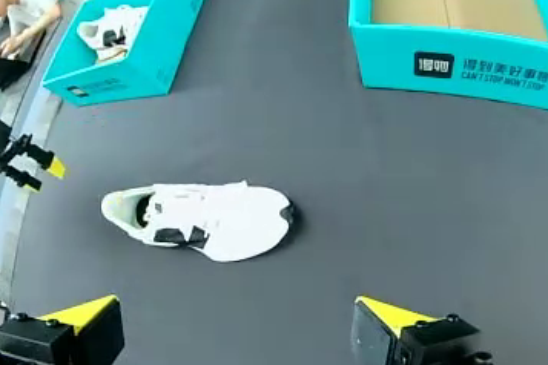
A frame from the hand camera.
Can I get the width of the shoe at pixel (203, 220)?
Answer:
10.1cm
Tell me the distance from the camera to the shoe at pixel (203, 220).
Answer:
46.3cm
